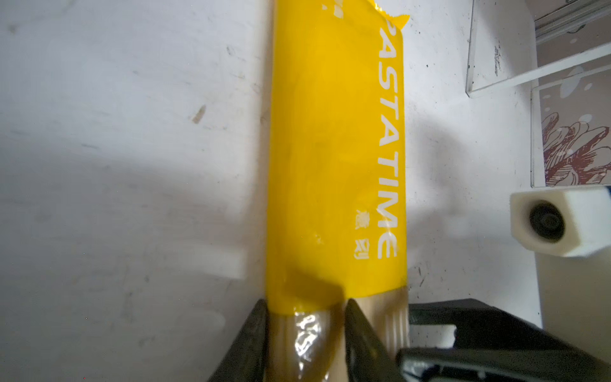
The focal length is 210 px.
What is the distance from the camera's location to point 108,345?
6.9 cm

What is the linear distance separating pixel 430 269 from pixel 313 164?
15.3 centimetres

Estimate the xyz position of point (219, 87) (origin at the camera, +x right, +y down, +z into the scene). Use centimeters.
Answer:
(-3.6, -3.9, 9.2)

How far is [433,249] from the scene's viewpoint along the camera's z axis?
184mm

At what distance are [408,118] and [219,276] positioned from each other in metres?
0.170

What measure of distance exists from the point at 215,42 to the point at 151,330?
0.351ft

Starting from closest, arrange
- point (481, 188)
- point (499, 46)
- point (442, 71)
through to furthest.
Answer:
1. point (442, 71)
2. point (481, 188)
3. point (499, 46)

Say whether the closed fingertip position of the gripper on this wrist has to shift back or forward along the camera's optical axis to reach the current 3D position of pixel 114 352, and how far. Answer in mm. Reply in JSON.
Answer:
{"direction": "back", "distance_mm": 24}

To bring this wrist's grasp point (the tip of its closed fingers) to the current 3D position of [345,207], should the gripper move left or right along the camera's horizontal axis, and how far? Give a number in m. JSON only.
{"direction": "right", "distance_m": 0.020}

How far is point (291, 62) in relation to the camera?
92 mm

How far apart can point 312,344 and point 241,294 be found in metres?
0.035

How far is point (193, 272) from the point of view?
0.083m

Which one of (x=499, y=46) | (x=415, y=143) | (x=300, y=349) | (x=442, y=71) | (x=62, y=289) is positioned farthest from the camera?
(x=499, y=46)

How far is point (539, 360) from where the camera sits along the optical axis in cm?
8.8

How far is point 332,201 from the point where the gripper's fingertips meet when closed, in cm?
4.7

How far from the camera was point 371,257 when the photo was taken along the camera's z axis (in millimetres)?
105

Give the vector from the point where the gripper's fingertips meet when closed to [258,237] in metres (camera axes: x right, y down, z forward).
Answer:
(-0.020, -0.029, 0.005)

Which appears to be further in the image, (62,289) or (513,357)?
(513,357)

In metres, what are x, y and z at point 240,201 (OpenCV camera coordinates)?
(-0.028, 0.006, 0.095)

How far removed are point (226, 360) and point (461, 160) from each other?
262 millimetres

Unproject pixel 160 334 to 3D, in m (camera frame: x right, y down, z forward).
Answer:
(-0.052, 0.050, 0.077)

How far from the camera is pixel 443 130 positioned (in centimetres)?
20.8

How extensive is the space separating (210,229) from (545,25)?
0.856 meters

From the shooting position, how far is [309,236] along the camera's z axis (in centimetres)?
8.9

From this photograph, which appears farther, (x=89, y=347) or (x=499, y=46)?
(x=499, y=46)

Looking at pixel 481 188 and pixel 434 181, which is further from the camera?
pixel 481 188

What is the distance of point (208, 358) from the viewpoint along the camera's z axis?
0.085 meters
